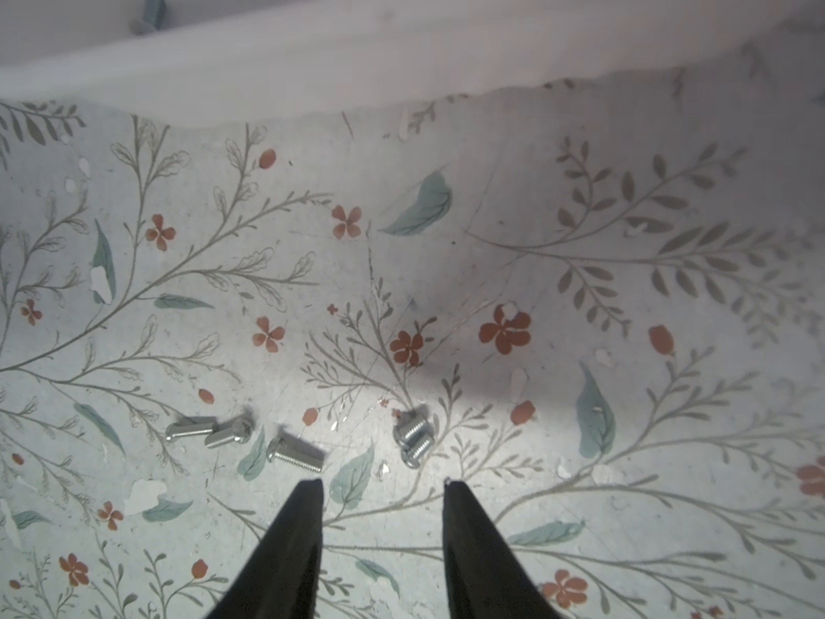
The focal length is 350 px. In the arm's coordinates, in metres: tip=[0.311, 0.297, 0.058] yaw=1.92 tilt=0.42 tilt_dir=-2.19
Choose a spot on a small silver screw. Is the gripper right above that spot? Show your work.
Small silver screw: pixel (407, 430)
Where the gripper would land: (408, 432)
Offset right in the picture ≈ 0.000 m
Offset up in the picture ≈ 0.001 m
Picture right, in the arm's axes = (cos(yaw), sin(yaw)) = (cos(1.92), sin(1.92)) = (-0.342, 0.940)
Picture up, in the arm's axes = (-sin(yaw), cos(yaw)) = (-0.940, -0.342)
Move = offset right × picture right + offset up × picture up = 0.000 × (-0.342, 0.940) + 0.001 × (-0.940, -0.342) = (-0.001, 0.000) m
Goal = tip + move = (0.311, 0.297) + (-0.001, 0.000) = (0.310, 0.297) m
Length of the move = √((-0.001)² + 0.000²) = 0.001 m
Lined up (within 0.02 m)? 0.001 < 0.02, so yes
